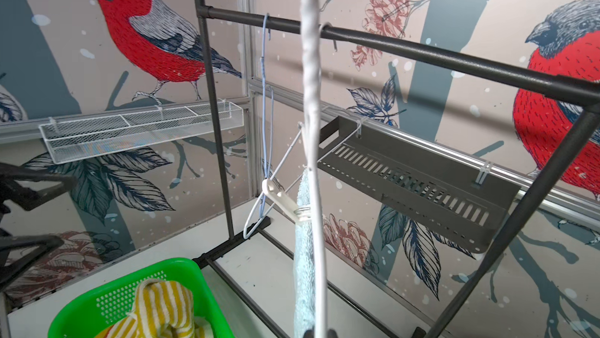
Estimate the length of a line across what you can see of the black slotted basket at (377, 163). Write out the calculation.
Physical size: about 14.2 cm
Edges: (401, 212), (431, 151)
Size in the image = sqrt((431 - 401)^2 + (212 - 151)^2) = 68 px
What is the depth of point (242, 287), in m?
0.695
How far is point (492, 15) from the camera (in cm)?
42.7
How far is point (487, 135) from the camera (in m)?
0.489
